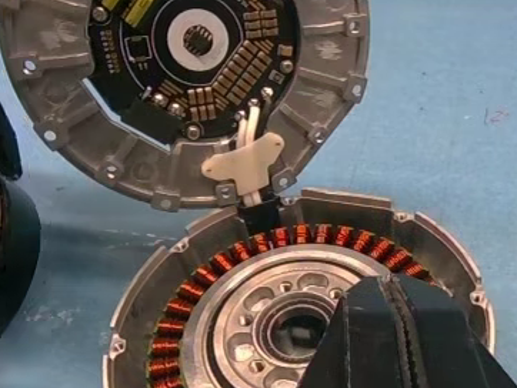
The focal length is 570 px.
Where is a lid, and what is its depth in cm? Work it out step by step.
Pixel: (184, 36)
Edges: (2, 49), (367, 49)
Span in pixels = 367 - 2 = 365 px
True span ≈ 9.4 cm
Distance = focal length · true span / span in pixels = 570 · 9.4 / 365 = 14.7 cm
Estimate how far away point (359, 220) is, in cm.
17.3
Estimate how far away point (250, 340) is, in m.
0.15
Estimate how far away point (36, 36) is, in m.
0.14
